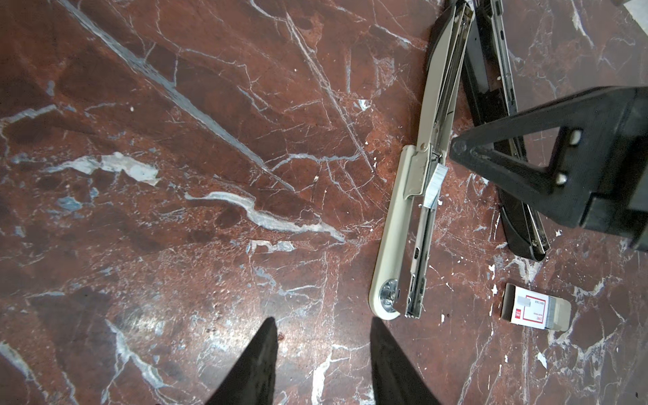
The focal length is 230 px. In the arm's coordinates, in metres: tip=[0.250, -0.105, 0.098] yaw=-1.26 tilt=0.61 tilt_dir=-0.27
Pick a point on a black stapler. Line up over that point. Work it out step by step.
Black stapler: at (487, 77)
Spot straight below the gripper: (278, 274)
Error right in the image ~ 0.214 m
Error up in the image ~ 0.180 m
Image right, in the arm's axes = (cos(yaw), sin(yaw)) = (cos(-1.26), sin(-1.26)) = (0.306, -0.952)
Image up, in the arm's axes = (-sin(yaw), cos(yaw)) = (0.952, 0.306)
Move = error right * image right + error up * image up = 0.214 * (0.306, -0.952) + 0.180 * (0.952, 0.306) = (0.237, -0.149) m
New position = tip + move = (0.250, -0.105) + (0.237, -0.149) = (0.487, -0.254) m
Length of the move = sqrt(0.237**2 + (-0.149)**2) = 0.280 m
Already lined up (within 0.02 m)? 0.280 >= 0.02, so no
